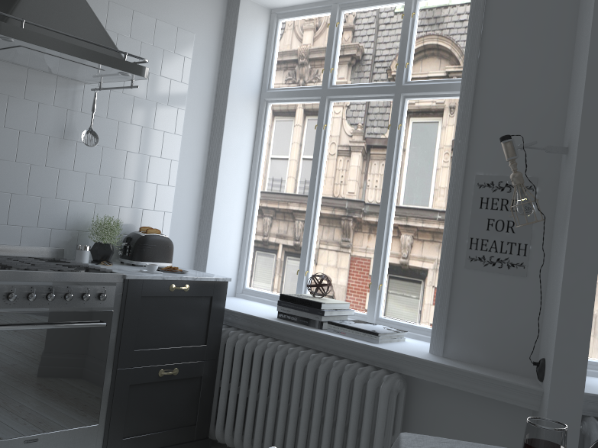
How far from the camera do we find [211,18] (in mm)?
4461

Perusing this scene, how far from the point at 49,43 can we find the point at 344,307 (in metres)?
2.06

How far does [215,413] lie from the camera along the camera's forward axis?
401cm

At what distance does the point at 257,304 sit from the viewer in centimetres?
444

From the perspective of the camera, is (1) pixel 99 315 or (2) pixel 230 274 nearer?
(1) pixel 99 315

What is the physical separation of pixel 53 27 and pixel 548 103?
2324 mm

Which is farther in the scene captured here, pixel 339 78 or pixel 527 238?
pixel 339 78

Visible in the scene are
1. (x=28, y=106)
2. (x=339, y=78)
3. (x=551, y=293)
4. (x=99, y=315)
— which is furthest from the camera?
(x=339, y=78)

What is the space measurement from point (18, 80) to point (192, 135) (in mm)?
1194

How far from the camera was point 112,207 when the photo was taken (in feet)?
13.2

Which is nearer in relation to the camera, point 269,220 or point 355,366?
point 355,366

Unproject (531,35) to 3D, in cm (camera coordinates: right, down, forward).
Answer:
(109, -89, 315)

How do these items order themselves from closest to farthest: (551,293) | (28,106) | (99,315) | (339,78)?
(551,293) < (99,315) < (28,106) < (339,78)

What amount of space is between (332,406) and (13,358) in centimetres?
153

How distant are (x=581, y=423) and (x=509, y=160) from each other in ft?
3.85

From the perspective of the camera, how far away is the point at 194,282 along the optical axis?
3.75 m

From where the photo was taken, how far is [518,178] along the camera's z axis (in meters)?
2.87

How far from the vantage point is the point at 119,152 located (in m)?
4.03

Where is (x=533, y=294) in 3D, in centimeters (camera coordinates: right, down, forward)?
(106, 32, 305)

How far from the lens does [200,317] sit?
3823 mm

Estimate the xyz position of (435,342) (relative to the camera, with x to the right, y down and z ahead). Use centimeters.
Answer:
(68, 58, 335)

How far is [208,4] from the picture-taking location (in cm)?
443

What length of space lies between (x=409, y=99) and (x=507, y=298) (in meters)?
1.40
